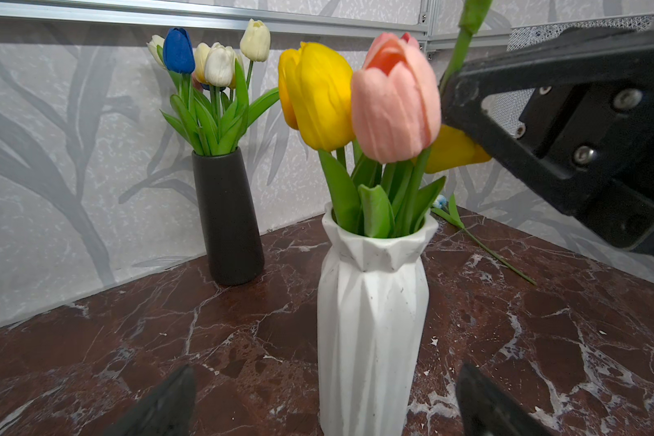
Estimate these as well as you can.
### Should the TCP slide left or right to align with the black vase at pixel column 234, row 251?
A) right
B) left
B

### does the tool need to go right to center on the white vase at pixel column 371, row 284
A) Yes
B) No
A

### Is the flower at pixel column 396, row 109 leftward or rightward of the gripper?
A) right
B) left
A

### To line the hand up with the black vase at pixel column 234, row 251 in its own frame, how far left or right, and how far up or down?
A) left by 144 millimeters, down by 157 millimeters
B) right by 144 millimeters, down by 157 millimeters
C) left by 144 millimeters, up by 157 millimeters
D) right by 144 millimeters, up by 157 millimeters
A

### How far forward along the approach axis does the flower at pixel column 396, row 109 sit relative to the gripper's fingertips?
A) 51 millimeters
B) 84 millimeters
A

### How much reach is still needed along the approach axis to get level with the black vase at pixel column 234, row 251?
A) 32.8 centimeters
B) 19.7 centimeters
A

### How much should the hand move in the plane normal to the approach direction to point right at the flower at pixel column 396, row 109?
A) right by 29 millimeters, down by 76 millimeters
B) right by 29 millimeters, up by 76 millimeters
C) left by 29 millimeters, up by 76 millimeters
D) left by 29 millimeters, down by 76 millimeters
B

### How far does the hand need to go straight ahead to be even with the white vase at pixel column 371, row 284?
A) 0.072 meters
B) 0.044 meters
A

